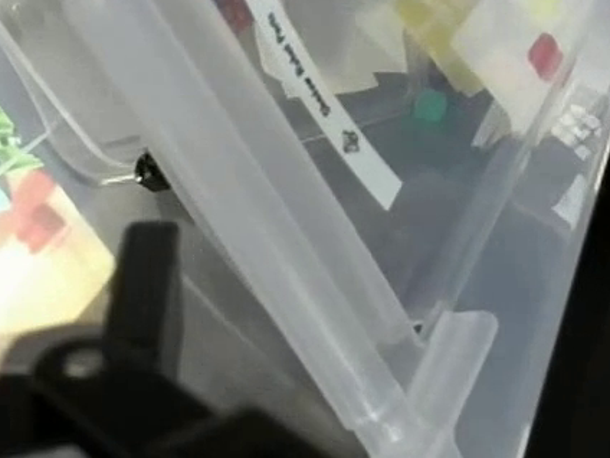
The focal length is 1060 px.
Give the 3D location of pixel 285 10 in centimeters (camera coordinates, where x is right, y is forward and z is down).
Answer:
(-0.5, 28.2, -5.9)

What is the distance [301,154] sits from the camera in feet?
0.704

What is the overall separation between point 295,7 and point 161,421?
0.650 ft

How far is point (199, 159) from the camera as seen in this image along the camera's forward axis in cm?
18.9

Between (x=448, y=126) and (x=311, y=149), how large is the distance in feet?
0.252

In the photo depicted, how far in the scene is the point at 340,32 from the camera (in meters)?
0.302

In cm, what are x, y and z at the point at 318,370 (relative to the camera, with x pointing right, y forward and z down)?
(0.2, 20.8, 2.7)

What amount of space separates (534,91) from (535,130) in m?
0.034

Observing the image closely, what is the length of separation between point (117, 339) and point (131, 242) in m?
0.024

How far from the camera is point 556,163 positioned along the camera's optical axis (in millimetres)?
339

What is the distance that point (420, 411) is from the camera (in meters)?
0.227

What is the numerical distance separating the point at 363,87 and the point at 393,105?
0.042 feet

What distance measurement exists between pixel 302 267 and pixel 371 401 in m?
0.033

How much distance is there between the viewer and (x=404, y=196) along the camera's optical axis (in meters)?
0.281

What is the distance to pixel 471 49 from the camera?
35.5 cm

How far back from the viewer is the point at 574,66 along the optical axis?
1.229ft

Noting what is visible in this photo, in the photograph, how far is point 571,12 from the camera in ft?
1.268

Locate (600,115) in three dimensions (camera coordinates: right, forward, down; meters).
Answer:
(0.104, 0.375, -0.040)
